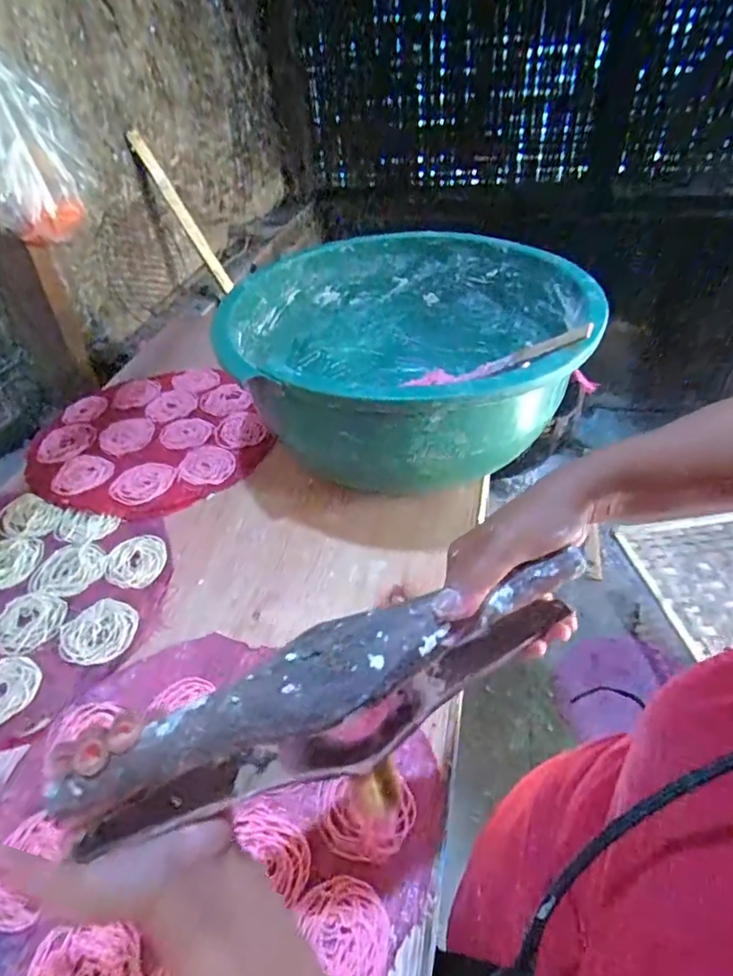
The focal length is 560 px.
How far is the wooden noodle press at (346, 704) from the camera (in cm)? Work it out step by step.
Edges: (47, 816), (583, 568)
Real span ≈ 34.1 cm
Span in the image = √((583 − 47)² + (816 − 568)²) = 591 px
Depth = focal length × real span / span in the image = 560 × 34.1 / 591 = 32.3 cm
